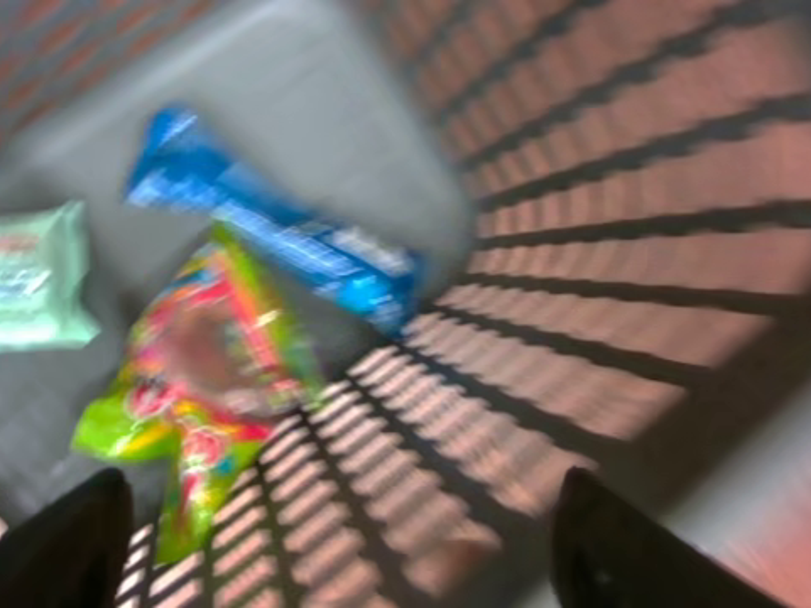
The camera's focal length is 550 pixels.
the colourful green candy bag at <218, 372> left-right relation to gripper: left
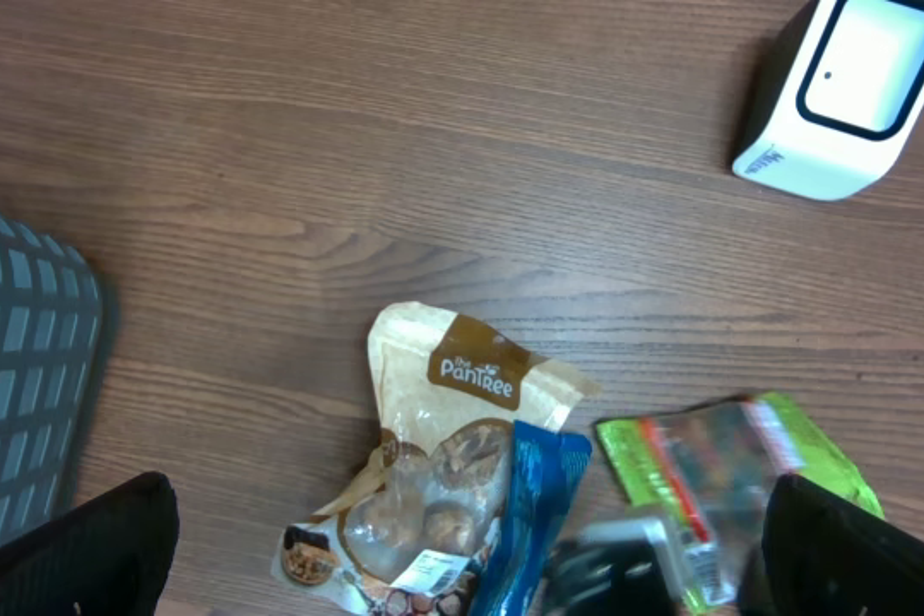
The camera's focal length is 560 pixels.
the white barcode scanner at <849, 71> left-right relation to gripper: right
